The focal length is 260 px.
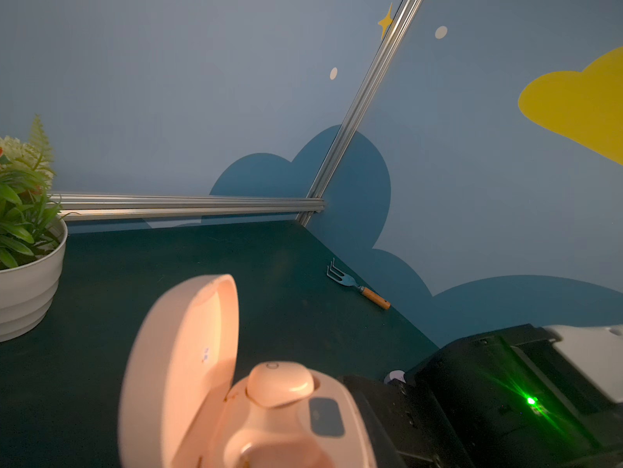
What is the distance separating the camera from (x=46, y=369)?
0.246m

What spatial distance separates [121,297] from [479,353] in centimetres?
43.4

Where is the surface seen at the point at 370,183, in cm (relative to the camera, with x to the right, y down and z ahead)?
(17.1, -13.6, 83.2)

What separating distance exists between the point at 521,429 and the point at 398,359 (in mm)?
492

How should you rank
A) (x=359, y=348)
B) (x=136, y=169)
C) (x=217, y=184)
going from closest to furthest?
1. (x=136, y=169)
2. (x=359, y=348)
3. (x=217, y=184)

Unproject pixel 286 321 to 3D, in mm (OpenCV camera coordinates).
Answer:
(-51, 162, 499)

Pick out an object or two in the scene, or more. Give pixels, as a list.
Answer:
- pink charging case (185, 365)

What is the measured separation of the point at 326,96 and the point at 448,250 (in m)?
0.494

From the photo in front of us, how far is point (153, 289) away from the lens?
400 mm

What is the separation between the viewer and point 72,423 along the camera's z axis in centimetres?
22.3

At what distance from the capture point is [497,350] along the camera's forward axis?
0.164 metres

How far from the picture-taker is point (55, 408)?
8.84 inches

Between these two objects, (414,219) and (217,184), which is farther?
(414,219)

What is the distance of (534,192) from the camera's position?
64.9 centimetres

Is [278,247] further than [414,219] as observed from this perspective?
No

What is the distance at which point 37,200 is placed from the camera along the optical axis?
0.742 feet

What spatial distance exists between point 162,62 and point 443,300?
2.633ft

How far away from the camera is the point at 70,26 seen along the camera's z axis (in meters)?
0.306
